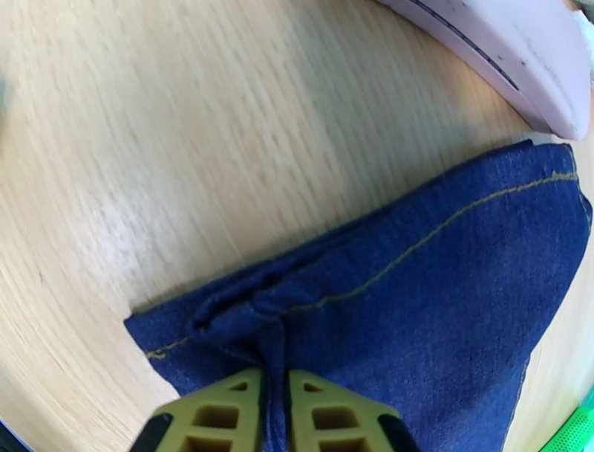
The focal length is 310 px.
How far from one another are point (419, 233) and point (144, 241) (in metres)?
0.083

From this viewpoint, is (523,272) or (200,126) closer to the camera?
(200,126)

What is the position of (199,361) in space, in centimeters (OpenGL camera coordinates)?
(-2.5, -4.1, -8.8)

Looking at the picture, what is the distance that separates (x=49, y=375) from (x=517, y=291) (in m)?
0.208

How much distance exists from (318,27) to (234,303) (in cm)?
8.4

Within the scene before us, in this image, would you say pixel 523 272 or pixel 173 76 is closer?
pixel 173 76

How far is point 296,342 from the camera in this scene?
0.090 metres

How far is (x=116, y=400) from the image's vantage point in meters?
0.095

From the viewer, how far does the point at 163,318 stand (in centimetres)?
8.6

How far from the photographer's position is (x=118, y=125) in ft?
0.241

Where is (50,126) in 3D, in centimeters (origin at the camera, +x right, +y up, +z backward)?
(-6.8, 3.0, -6.9)

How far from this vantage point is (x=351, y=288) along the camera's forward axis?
0.091 meters

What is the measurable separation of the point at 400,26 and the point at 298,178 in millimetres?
61

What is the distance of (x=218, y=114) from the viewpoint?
7.7 cm

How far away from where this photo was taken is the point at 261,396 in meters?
0.077

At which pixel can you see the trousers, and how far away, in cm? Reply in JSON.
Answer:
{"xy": [416, 313], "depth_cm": 9.9}

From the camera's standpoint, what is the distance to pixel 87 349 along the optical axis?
88 mm
